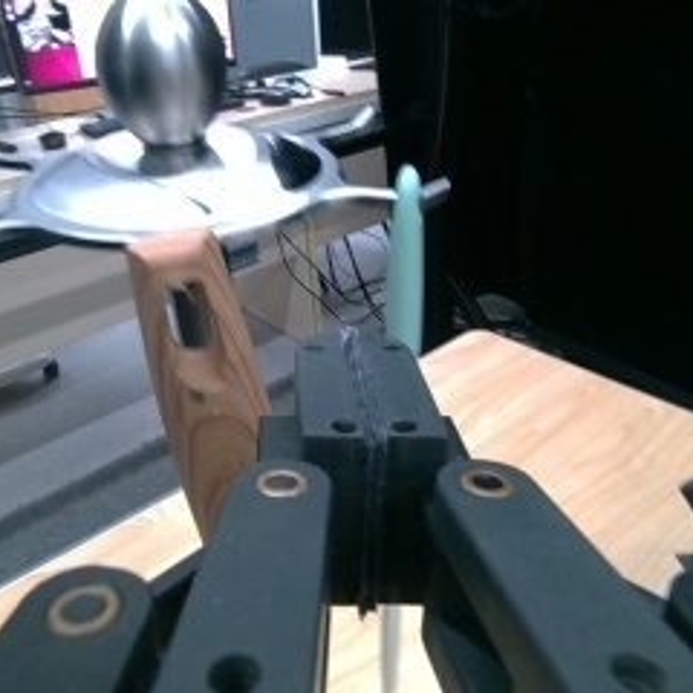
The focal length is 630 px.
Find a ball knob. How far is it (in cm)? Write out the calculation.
Position in the image: (163, 67)
Edges: (99, 77), (226, 77)
Span in pixels = 226 − 99 = 127 px
Real span ≈ 2.9 cm
Distance = focal length × real span / span in pixels = 630 × 2.9 / 127 = 14.4 cm
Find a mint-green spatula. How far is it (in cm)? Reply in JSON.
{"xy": [408, 261], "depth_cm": 14.9}
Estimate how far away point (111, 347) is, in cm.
211.1
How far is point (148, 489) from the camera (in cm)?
151.3
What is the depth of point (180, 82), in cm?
14.2
